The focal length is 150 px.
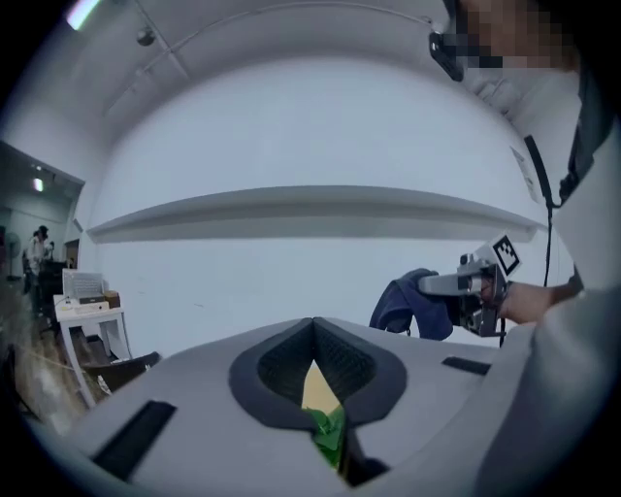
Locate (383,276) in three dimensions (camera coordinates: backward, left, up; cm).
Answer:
(-59.9, -31.8, -12.2)

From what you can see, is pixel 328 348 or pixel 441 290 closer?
pixel 328 348

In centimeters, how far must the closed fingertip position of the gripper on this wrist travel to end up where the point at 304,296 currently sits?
51.8

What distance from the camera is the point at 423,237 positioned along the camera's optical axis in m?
0.609

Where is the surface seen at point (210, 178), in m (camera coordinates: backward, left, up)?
(-0.510, 0.426, 0.296)

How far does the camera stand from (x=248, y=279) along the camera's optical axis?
620 millimetres

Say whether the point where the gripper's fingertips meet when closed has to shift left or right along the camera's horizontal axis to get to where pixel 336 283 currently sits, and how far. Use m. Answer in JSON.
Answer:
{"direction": "right", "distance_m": 0.097}

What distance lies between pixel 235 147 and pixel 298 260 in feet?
1.896

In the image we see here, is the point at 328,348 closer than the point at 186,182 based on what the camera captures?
Yes

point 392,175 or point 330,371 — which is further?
point 392,175

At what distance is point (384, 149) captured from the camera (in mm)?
497

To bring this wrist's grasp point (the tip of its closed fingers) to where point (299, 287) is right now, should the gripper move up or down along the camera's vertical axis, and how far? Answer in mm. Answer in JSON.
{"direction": "down", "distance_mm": 114}

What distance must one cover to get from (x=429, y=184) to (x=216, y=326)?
115.0 cm

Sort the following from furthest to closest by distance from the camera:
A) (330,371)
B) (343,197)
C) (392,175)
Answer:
(343,197) → (392,175) → (330,371)

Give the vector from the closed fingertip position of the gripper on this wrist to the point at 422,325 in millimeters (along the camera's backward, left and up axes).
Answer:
(-68, -163, -65)

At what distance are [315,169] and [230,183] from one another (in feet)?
1.090

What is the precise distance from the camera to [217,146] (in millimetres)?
532

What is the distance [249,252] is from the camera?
63.3 centimetres

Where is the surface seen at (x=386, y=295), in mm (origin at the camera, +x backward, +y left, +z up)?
(-222, -125, -79)

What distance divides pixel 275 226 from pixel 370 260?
44.6 cm

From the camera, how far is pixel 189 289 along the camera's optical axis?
62.3 cm

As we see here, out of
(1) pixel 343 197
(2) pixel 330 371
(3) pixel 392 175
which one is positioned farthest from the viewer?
(1) pixel 343 197

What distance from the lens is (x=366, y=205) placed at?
24.89 inches

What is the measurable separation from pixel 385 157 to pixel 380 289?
0.552 metres

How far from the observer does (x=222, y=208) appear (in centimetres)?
64.5

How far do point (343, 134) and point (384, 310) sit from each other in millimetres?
648

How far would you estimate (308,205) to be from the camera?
643 mm
